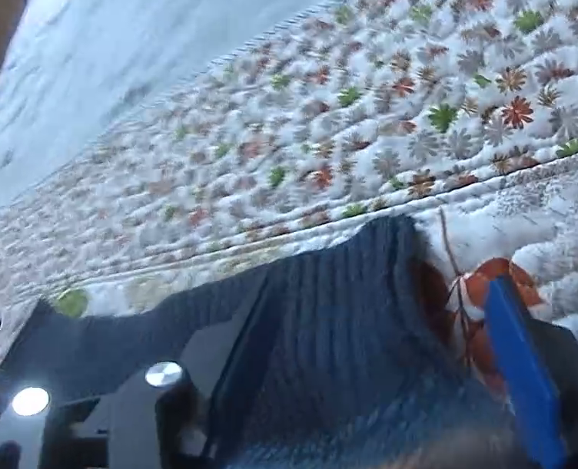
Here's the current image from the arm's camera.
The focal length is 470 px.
What distance is point [494, 168] from the camera at, in inches? Just the number.
6.9
How far does the camera sit from point [445, 128], in inches? Just the number.
7.7
Camera distance of point [308, 348], in inches? Just the number.
7.2
Between point [529, 243] and point [296, 77], how far is it, in inches? Just the number.
7.2
Could you estimate how far point [37, 178] is from the camera, in inches? Just the number.
23.7
Given point [529, 243] and point [296, 77], return the one closer to the camera.
point [529, 243]
Range to point [46, 226], in inches? Just the number.
20.2
